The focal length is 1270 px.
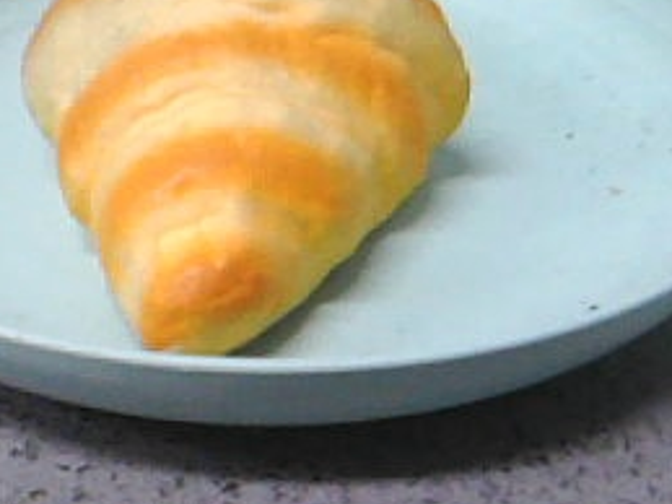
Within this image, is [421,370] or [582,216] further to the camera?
[582,216]

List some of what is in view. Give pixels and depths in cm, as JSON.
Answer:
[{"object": "bread", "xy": [242, 115], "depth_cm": 20.8}]

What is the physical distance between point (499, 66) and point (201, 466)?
0.15 meters

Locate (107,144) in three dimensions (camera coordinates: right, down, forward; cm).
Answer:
(-3.8, -1.8, 21.4)

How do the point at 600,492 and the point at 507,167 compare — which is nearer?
the point at 600,492

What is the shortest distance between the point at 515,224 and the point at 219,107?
0.226 feet

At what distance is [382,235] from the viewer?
24.3cm

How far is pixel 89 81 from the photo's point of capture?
22.4cm

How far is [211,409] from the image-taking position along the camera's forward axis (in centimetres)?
18.1

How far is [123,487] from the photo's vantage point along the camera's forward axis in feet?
0.61

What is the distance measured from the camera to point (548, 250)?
0.792 feet

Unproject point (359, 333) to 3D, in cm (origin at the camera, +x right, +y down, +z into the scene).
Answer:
(0.4, 1.4, 21.9)

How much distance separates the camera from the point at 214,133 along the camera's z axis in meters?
0.21

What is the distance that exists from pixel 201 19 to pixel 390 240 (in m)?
0.06

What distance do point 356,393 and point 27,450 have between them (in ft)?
0.17

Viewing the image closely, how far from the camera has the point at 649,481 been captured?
196 millimetres

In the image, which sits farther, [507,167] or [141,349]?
[507,167]

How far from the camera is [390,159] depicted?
0.745 ft
